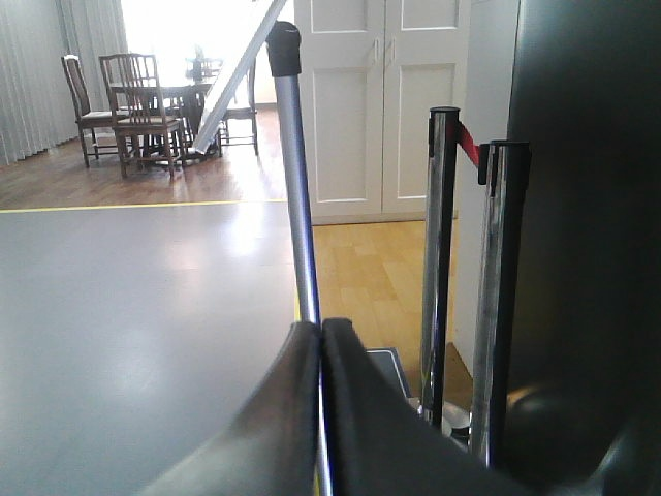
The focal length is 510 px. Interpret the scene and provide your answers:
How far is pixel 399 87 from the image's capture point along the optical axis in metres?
2.444

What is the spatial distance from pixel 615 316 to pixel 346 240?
5.624 feet

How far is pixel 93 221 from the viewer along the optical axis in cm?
301.7

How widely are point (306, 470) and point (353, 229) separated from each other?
8.280 ft

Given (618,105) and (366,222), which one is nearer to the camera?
(618,105)

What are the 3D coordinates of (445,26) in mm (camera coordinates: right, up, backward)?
(609, 939, -2379)

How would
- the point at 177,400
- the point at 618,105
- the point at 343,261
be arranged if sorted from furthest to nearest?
1. the point at 343,261
2. the point at 177,400
3. the point at 618,105

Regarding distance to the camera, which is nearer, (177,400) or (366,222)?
(177,400)

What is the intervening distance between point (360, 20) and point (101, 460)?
79.77 inches

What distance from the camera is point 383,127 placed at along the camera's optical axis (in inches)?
98.17

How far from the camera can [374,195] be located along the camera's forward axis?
258.1 centimetres

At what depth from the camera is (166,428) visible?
1452 millimetres

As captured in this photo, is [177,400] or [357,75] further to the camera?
[357,75]

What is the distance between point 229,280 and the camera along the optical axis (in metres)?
2.336

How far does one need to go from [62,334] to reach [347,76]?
1668 millimetres

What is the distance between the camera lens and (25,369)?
1.768m

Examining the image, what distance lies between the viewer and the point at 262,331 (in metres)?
1.954

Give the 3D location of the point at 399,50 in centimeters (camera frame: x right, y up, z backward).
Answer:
(39.5, 83.5, -239.9)

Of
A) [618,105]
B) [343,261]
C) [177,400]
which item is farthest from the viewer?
[343,261]

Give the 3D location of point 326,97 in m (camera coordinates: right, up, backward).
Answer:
(0.054, 0.625, -2.453)

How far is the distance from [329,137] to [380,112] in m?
0.276

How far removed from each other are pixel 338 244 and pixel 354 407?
2.343 meters

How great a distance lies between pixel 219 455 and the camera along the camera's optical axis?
68 millimetres
